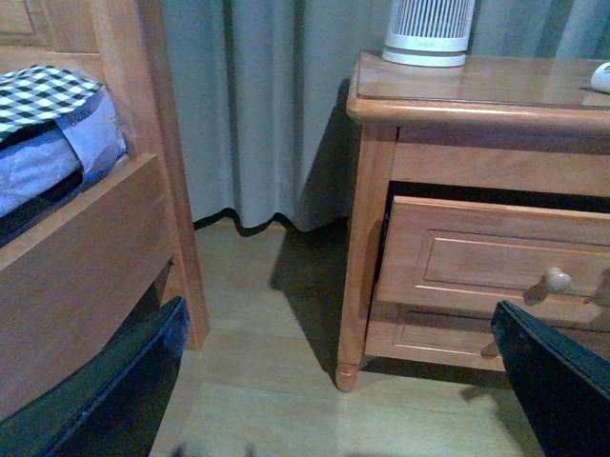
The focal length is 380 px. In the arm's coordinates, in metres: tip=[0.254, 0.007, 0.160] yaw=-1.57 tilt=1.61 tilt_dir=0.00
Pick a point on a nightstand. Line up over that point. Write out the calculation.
Nightstand: at (367, 238)
Going straight down, the gripper lands: below the picture
Offset right in the picture ≈ 0.070 m
Offset up in the picture ≈ 0.309 m
Picture right, in the arm's axes = (cos(yaw), sin(yaw)) = (cos(-1.57), sin(-1.57)) = (0.001, -1.000)
Picture up, in the arm's axes = (-sin(yaw), cos(yaw)) = (1.000, 0.001)
Move = offset right × picture right + offset up × picture up = 0.070 × (0.001, -1.000) + 0.309 × (1.000, 0.001) = (0.309, -0.070) m
New position = tip + move = (0.254, 0.007) + (0.309, -0.070) = (0.563, -0.063) m
Distance to move = √(0.309² + (-0.070)²) = 0.317 m
Lined up already (within 0.02 m)? 0.317 ≥ 0.02, so no
